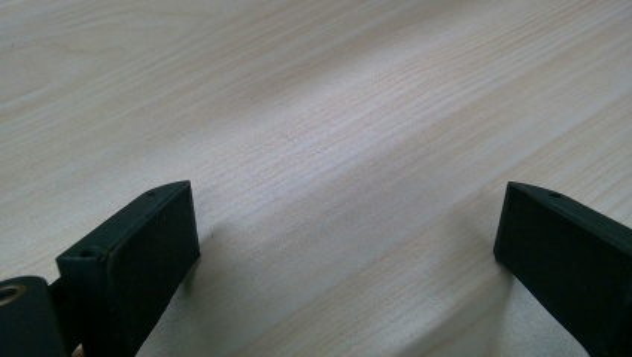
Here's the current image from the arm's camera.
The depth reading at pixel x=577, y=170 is 112 millimeters.
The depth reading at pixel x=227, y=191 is 109 millimeters.
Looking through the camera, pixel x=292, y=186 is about 110 millimeters away.
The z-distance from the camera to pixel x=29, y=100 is 126 millimeters.
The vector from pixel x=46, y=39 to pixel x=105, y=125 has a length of 60 millimeters.
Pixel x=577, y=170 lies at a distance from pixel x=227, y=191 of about 121 millimeters.
